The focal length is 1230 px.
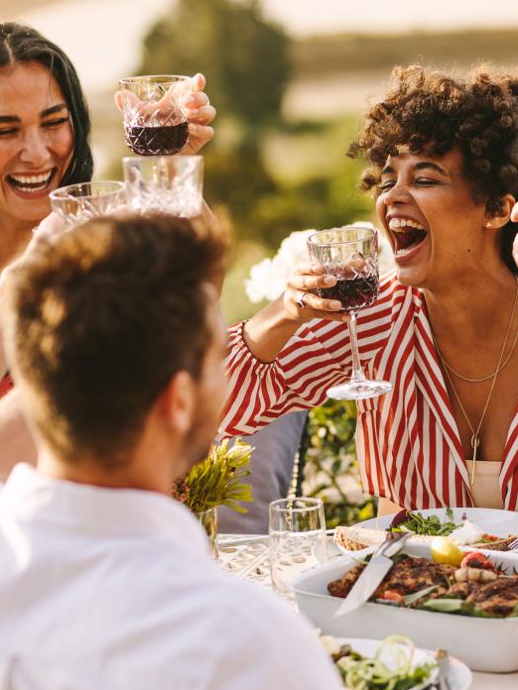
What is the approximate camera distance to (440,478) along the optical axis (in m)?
3.31

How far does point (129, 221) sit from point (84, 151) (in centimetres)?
230

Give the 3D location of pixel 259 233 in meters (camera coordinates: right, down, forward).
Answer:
(0.00, -0.80, 8.80)

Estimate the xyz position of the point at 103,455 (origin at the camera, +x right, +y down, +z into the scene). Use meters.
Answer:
(-0.18, 0.13, 1.40)

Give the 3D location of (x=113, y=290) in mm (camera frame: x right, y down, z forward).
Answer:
(-160, -59, 1347)

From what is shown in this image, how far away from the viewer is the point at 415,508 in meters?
3.39

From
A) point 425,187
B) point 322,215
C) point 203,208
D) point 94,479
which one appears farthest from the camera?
point 322,215

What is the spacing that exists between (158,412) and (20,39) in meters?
2.47

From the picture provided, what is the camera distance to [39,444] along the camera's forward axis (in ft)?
5.38

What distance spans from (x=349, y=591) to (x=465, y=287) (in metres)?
1.41

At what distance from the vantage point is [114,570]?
1.33m

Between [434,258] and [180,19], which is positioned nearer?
[434,258]

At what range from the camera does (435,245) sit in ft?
10.9

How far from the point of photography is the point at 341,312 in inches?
114

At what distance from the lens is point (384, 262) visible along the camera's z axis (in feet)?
13.8

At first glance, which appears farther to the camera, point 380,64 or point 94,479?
point 380,64

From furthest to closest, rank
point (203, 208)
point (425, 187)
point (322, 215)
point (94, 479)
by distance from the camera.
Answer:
point (322, 215) → point (425, 187) → point (203, 208) → point (94, 479)

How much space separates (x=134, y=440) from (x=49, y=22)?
8.23 m

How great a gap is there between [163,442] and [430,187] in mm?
2036

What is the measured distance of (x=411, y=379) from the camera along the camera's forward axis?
3430mm

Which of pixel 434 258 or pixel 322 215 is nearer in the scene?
pixel 434 258

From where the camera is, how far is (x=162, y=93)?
2429 mm

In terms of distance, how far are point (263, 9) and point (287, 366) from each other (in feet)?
20.5
